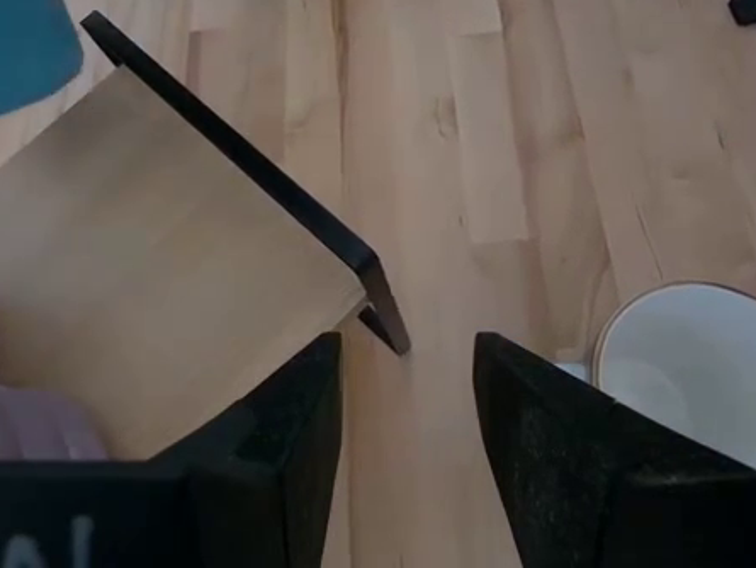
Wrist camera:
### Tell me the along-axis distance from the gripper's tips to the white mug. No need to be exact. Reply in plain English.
Ignoring sideways offset, the white mug is ahead of the fingertips along the gripper's pointing direction by 12 cm.

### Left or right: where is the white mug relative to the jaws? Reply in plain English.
Measured against the claw, the white mug lies right.

